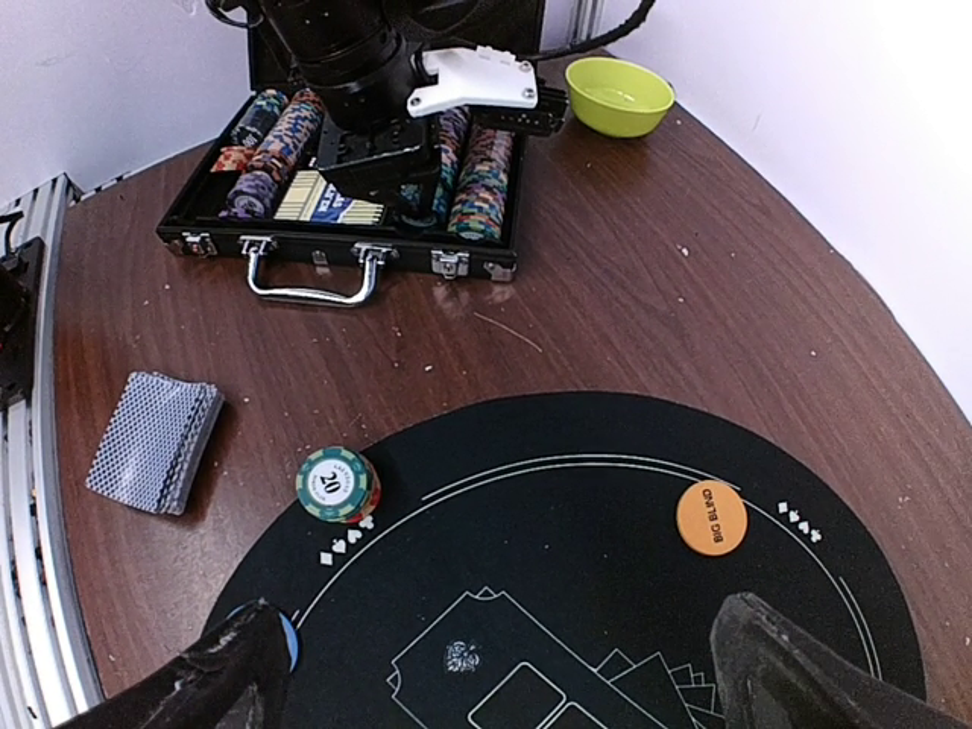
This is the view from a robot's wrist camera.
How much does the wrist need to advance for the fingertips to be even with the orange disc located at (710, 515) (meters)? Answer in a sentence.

The forward offset of the orange disc located at (710, 515) from the gripper's fingertips along the approach axis is 0.166 m.

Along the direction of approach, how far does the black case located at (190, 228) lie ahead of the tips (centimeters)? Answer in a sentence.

The forward distance from the fingertips along the gripper's pointing direction to the black case located at (190, 228) is 30.1 cm.

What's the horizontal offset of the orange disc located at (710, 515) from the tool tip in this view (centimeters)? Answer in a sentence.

To line the gripper up with the orange disc located at (710, 515), it needs to move 13.2 cm to the right.

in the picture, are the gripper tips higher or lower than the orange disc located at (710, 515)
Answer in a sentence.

In the picture, the gripper tips appear lower than the orange disc located at (710, 515).

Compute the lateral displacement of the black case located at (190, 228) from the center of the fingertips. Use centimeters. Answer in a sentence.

The lateral move that lines the hand up with the black case located at (190, 228) is 24.1 cm to the left.

